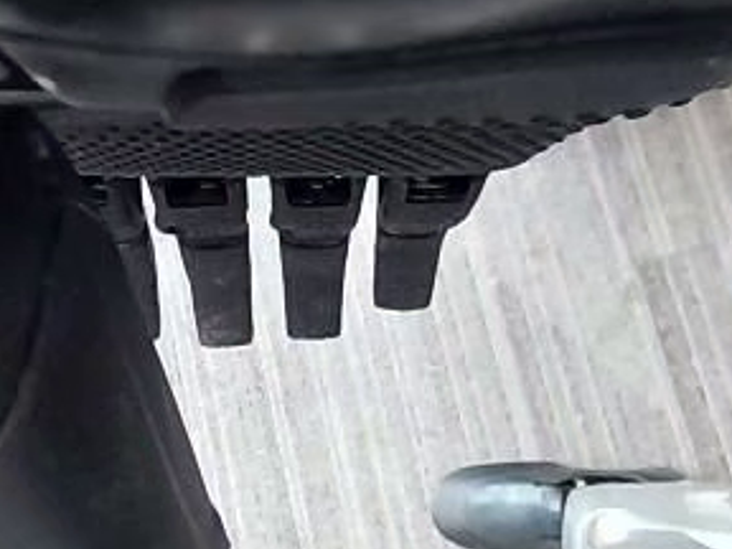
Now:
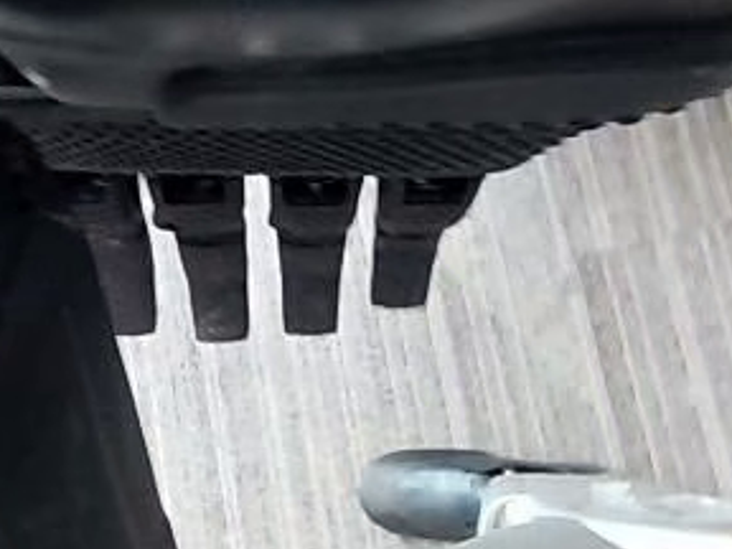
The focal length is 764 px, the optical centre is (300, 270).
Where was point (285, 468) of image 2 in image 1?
[355, 487]
